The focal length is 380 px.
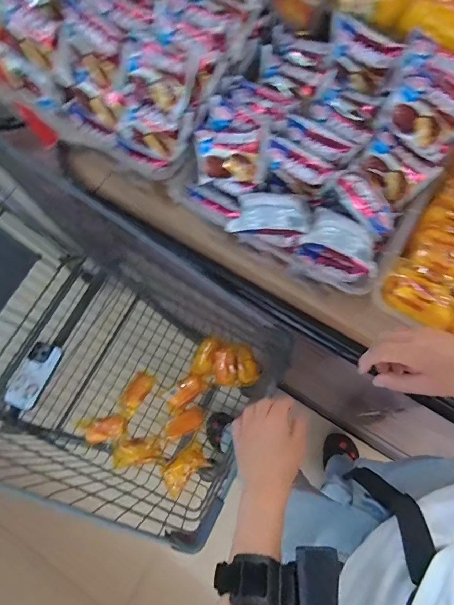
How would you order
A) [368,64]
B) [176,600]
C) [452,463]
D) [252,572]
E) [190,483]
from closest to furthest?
[252,572]
[452,463]
[368,64]
[190,483]
[176,600]

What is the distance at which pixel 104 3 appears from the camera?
0.486 metres

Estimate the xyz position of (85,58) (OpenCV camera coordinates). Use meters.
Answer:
(-0.178, -0.307, 0.493)

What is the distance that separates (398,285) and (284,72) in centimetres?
32.9

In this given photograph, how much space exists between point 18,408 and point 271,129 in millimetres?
762

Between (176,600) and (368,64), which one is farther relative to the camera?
(176,600)

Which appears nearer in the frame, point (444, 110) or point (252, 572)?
point (252, 572)

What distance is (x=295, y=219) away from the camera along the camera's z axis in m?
0.481

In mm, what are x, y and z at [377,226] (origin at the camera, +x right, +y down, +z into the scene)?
(190, -95, 476)

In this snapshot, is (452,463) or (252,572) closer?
(252,572)

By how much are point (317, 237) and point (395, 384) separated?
194 millimetres

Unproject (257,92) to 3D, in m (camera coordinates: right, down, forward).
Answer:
(0.042, -0.282, 0.519)

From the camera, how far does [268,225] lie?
487mm

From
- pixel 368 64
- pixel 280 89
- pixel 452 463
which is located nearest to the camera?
pixel 452 463

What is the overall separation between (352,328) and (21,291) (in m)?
0.676

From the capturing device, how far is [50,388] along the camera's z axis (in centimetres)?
86.2

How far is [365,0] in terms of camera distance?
1.561 ft

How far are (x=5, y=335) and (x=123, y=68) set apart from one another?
0.602m

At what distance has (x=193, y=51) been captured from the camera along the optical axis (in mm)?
475

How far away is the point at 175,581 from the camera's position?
43.02 inches

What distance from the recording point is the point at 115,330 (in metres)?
0.913

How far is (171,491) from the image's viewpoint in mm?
761

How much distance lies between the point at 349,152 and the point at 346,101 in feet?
0.297
